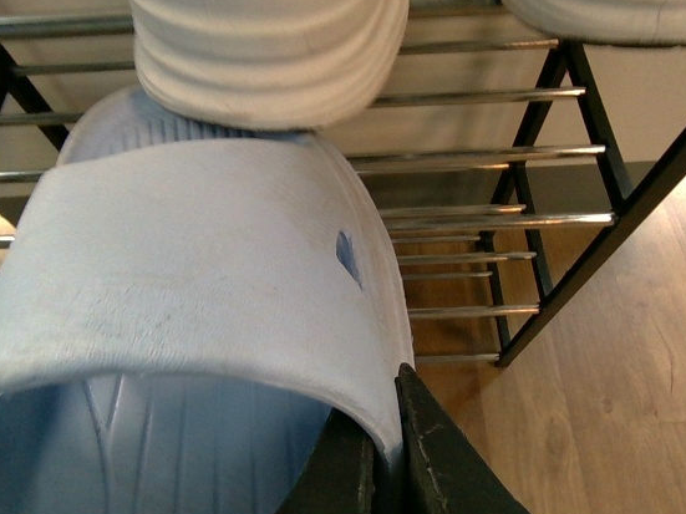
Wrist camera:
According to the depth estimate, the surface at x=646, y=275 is 64.3 centimetres from the camera.
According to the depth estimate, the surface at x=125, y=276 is 7.5 centimetres from the camera.
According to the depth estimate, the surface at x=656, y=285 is 63.6 centimetres from the camera.
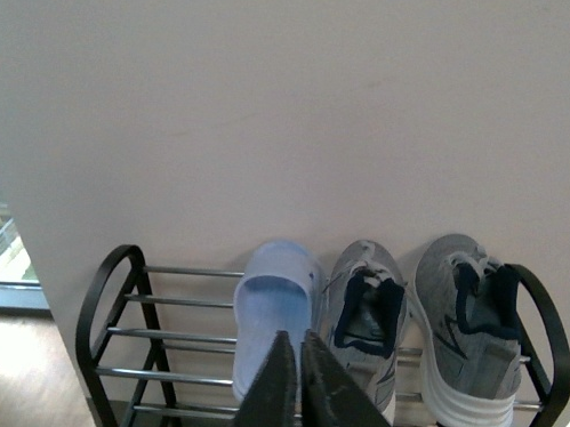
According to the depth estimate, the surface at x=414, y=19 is 46.4 centimetres from the camera.
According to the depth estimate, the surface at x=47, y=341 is 116.8 centimetres from the camera.
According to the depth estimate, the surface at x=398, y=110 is 51.3 centimetres from the camera.
